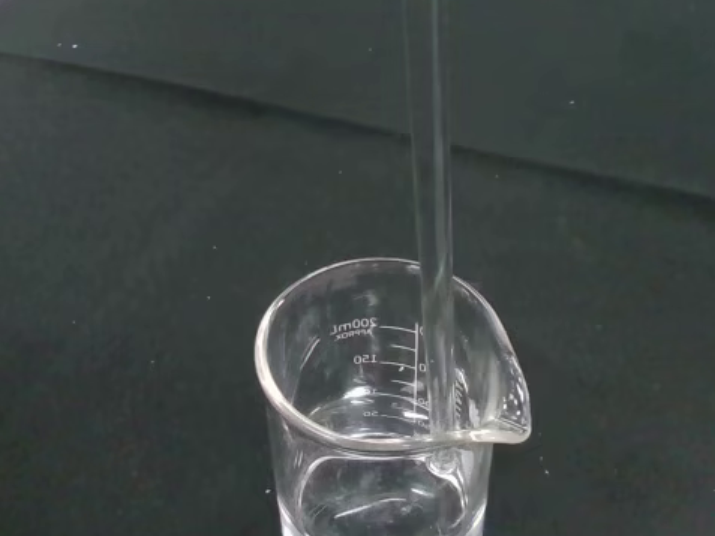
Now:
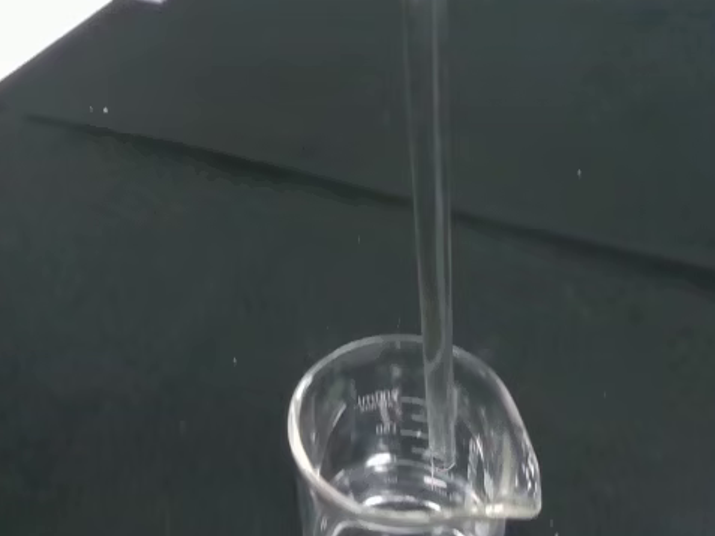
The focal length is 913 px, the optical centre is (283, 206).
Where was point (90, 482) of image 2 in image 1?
[54, 425]
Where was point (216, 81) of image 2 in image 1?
[191, 15]
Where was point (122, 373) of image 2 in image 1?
[89, 313]
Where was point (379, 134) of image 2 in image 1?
[363, 66]
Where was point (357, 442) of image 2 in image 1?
[333, 374]
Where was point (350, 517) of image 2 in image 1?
[325, 447]
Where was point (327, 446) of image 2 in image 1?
[300, 378]
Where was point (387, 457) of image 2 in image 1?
[366, 389]
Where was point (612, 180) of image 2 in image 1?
[606, 109]
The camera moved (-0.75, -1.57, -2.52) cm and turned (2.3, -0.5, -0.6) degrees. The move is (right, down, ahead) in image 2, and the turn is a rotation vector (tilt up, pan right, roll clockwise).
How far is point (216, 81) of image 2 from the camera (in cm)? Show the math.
Same point in image 1: (191, 15)
Lens distortion: small
Corrected for the turn = (191, 15) rotated by (-2.3, 0.5, 0.6) degrees = (202, 52)
Shift in y = 52 - 81 = -29 px
Pixels from centre = 52 - 206 = -154 px
Depth = (focal length * move down - pixels from centre * move ahead) / shift = (913 * (-1.57) - (-154) * (-2.52)) / (-29) = (-1433.41 - 388.08) / (-29) = -1821.49 / (-29) = 62.8 cm
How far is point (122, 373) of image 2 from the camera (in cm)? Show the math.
Same point in image 1: (89, 313)
Lens distortion: small
Corrected for the turn = (89, 313) rotated by (-2.3, 0.5, 0.6) degrees = (95, 348)
Shift in x = 95 - 122 = -27 px
Pixels from centre = 95 - 283 = -188 px
Depth = (focal length * move right - pixels from centre * move ahead) / shift = (913 * (-0.75) - (-188) * (-2.52)) / (-27) = (-684.75 - 473.76) / (-27) = -1158.51 / (-27) = 42.9 cm
